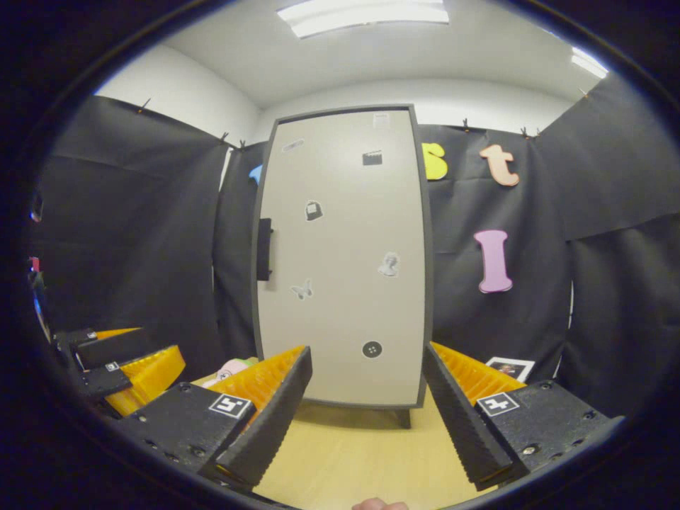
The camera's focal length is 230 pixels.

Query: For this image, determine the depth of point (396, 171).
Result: 436 mm
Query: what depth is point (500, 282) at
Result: 860 mm
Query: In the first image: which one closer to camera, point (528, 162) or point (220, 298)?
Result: Point (528, 162)
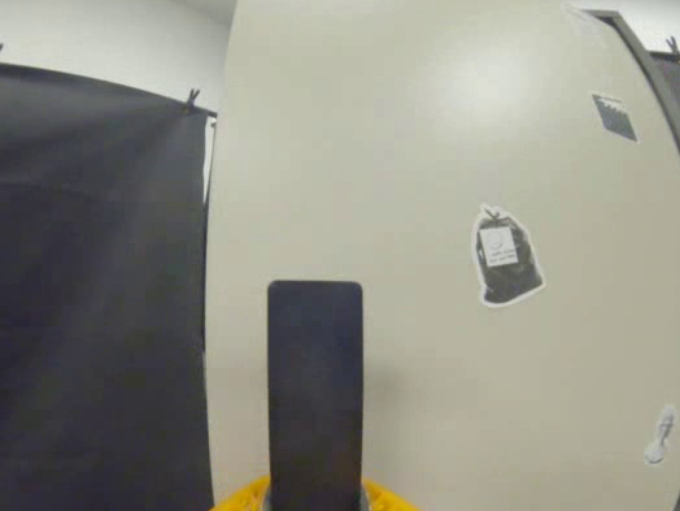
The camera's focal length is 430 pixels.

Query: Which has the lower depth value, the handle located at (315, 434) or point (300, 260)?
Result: The handle located at (315, 434)
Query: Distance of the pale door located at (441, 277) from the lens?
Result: 184 mm
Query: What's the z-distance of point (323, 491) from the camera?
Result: 118 mm
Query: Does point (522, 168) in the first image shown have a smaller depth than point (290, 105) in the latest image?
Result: No
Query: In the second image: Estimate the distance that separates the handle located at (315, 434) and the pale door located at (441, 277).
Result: 98 mm
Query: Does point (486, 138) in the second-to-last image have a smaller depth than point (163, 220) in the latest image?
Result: No
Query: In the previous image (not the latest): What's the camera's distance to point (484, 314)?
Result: 887 mm
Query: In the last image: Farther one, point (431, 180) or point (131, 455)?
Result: Point (131, 455)
